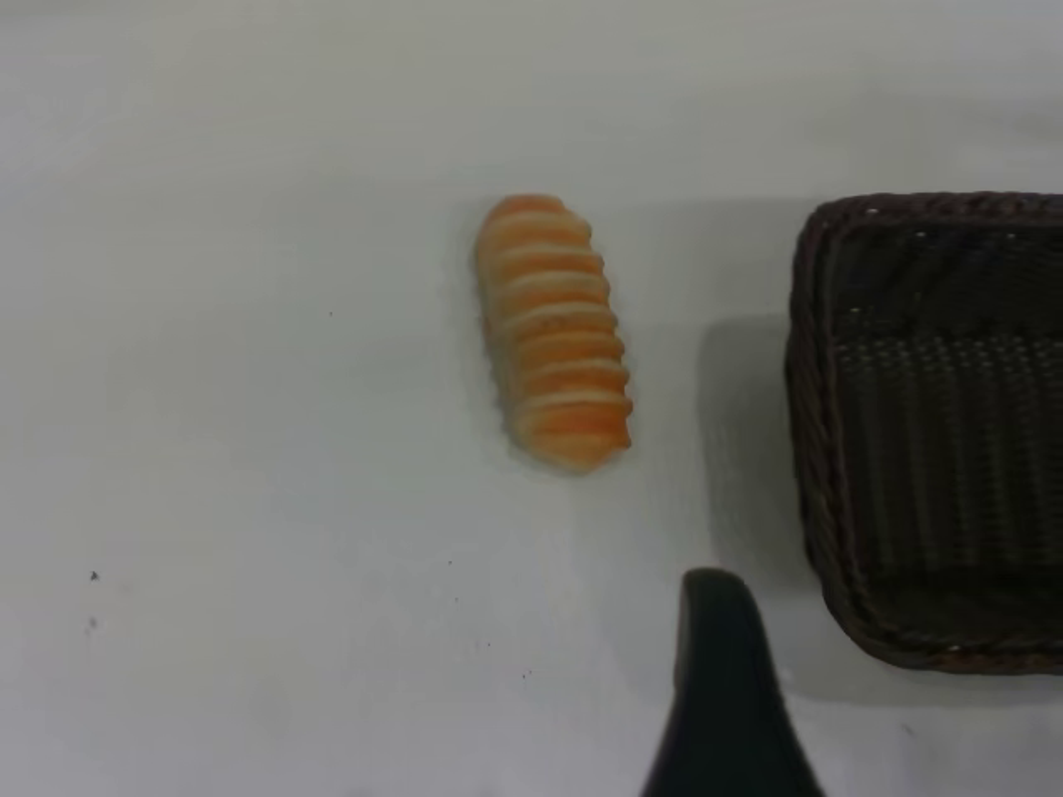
Operator: The bread — how wide is it in reality? Report lengths in m. Number only.
Robot: 0.063
Operator: how long is the bread actually, not in the image
Report lengths in m. Number only.
Robot: 0.147
Operator: What distance is the bread from the camera at? Report lengths in m. Number only.
Robot: 0.479
Operator: what's the real distance the bread located at (555, 347) to the basket located at (924, 352)
Report lengths in m. Number only.
Robot: 0.208
